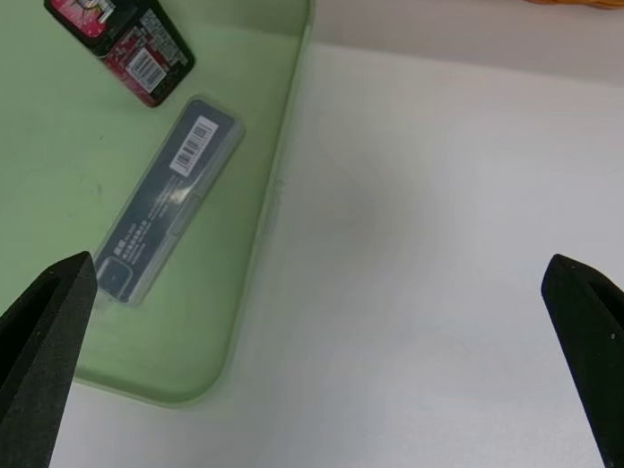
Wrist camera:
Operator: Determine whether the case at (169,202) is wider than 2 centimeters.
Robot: yep
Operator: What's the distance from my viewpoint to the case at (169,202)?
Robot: ~33.2 centimeters
